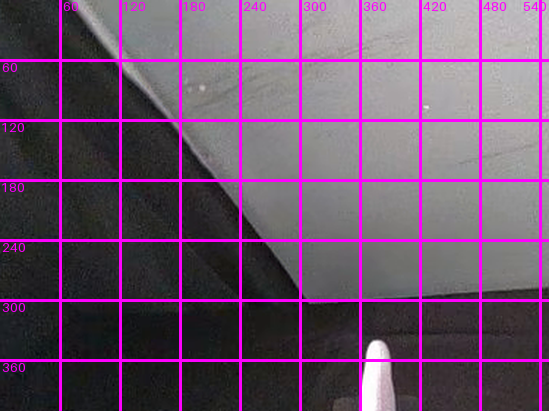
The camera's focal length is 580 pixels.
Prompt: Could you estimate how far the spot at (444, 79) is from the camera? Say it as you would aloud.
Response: Sixty-eight centimetres.

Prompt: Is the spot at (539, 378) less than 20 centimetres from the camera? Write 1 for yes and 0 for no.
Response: 0

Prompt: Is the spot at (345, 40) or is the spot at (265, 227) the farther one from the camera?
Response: The spot at (265, 227).

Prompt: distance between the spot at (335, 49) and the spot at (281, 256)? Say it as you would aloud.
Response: Forty-five centimetres.

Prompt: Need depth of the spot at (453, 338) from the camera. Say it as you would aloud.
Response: Forty-two centimetres.

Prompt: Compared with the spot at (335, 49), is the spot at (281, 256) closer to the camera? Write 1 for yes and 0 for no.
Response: 0

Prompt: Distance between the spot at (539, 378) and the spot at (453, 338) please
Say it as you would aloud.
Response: Eight centimetres.

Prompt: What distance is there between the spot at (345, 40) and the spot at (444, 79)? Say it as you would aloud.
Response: Thirteen centimetres.

